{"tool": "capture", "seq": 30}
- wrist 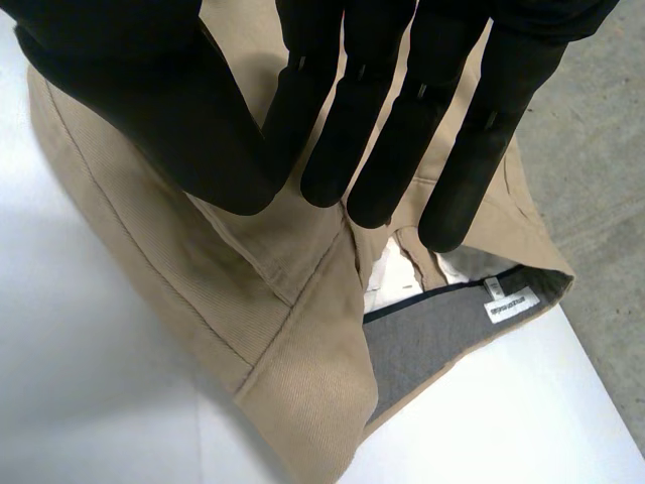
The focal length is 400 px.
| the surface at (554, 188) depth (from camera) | 57 cm |
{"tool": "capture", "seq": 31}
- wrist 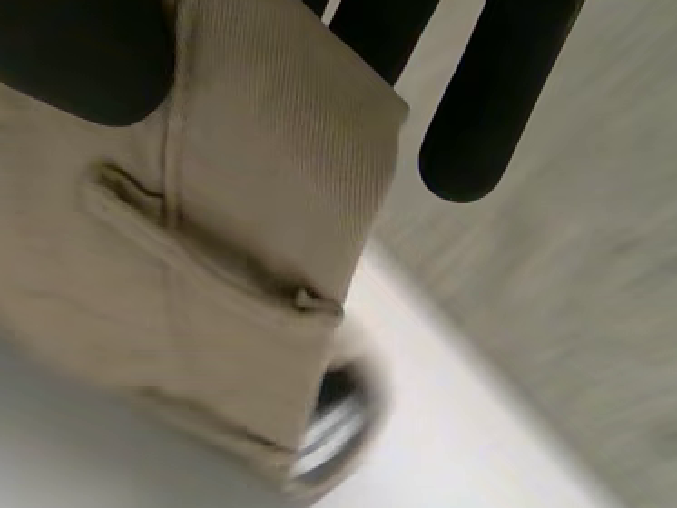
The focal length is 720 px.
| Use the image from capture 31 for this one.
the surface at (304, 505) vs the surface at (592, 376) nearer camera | the surface at (304, 505) |
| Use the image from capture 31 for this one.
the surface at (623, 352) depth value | 57 cm |
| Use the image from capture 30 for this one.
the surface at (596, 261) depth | 52 cm |
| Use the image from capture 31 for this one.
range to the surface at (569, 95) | 59 cm |
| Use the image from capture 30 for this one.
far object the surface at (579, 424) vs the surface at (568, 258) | the surface at (568, 258) |
